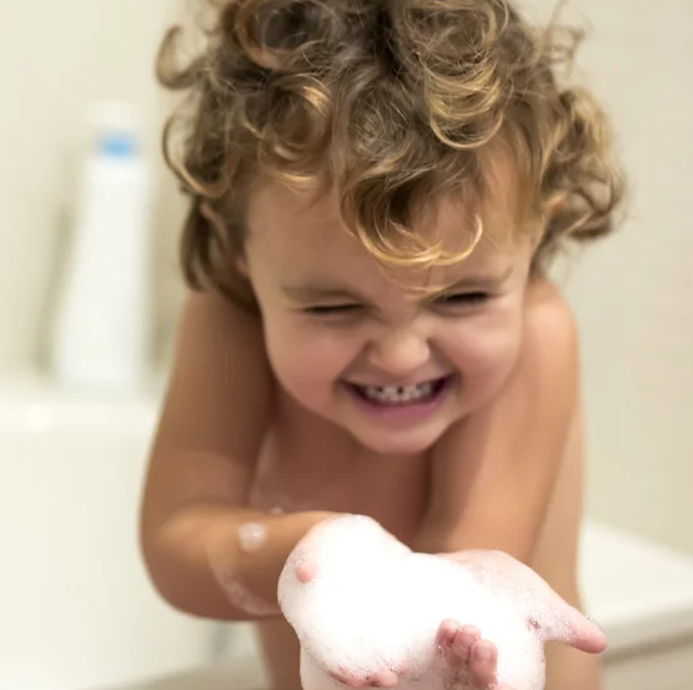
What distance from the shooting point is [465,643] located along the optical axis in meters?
0.44

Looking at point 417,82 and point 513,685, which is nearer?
point 513,685

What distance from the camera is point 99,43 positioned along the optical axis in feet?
4.21

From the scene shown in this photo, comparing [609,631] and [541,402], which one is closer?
[541,402]

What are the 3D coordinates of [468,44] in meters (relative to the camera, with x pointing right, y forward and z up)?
(0.07, 0.57, 0.16)

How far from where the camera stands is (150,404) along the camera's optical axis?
1.24 metres

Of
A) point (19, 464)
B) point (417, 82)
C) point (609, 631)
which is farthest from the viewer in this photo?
point (19, 464)

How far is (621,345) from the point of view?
38.8 inches

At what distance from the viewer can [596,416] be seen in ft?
3.34

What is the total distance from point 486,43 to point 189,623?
0.79 meters

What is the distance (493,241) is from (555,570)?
26 centimetres

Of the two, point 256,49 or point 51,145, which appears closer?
point 256,49

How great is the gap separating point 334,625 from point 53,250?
3.03ft

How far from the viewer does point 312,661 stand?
487mm

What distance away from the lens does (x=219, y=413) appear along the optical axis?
0.70m

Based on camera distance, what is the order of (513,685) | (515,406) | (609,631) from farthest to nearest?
(609,631) → (515,406) → (513,685)

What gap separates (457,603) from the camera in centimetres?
48

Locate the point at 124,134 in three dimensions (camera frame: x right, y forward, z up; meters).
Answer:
(-0.26, 1.24, 0.24)

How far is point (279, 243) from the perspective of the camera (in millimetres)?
571

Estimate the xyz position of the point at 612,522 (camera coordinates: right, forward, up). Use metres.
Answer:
(0.26, 1.03, -0.17)

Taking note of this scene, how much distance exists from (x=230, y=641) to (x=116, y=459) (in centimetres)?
23

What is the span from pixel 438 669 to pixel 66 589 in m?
0.77

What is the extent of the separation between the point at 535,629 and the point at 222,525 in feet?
0.68
